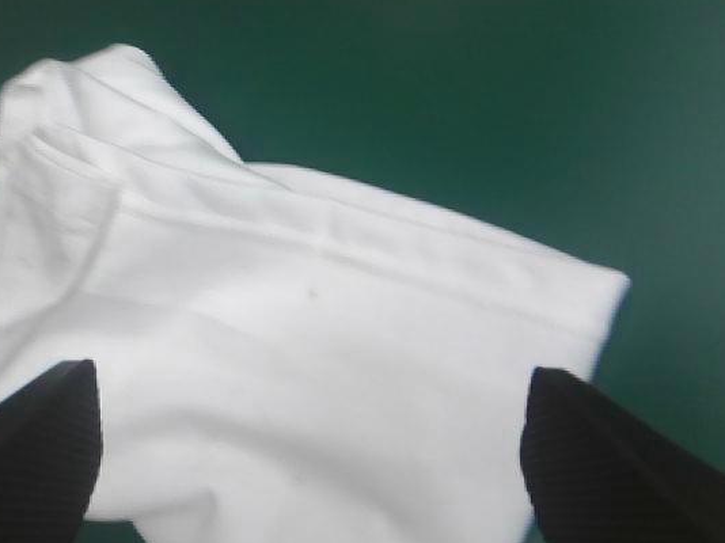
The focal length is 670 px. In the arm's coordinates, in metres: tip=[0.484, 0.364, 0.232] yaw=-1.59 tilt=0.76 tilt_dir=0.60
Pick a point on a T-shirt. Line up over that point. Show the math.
T-shirt: pixel (281, 349)
Going straight down, the gripper lands at: (485, 407)
Error right in the picture ≈ -0.076 m
Error up in the picture ≈ 0.020 m
Picture right, in the arm's axes = (cos(yaw), sin(yaw)) = (cos(-1.59), sin(-1.59)) = (-0.019, -1.000)
Picture up, in the arm's axes = (-sin(yaw), cos(yaw)) = (1.000, -0.019)
Move = error right × picture right + error up × picture up = -0.076 × (-0.019, -1.000) + 0.020 × (1.000, -0.019) = (0.021, 0.076) m
Goal = tip + move = (0.484, 0.364) + (0.021, 0.076) = (0.505, 0.440) m
Distance to move = √(0.021² + 0.076²) = 0.079 m
Lined up to begin with (within 0.02 m)? 0.079 ≥ 0.02, so no
